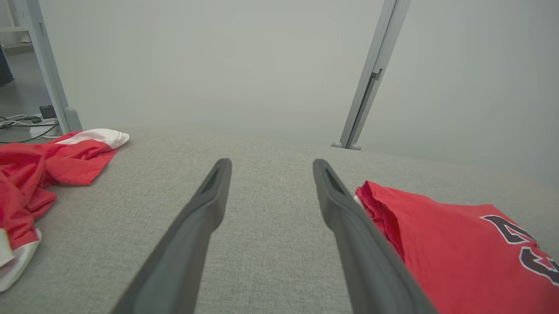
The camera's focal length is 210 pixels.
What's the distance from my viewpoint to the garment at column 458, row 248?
0.205 meters

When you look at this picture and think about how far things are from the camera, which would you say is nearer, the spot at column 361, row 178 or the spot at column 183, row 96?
the spot at column 361, row 178

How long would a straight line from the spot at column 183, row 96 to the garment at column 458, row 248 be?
0.741 meters

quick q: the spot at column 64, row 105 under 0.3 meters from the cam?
no

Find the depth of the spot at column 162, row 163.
0.326 meters

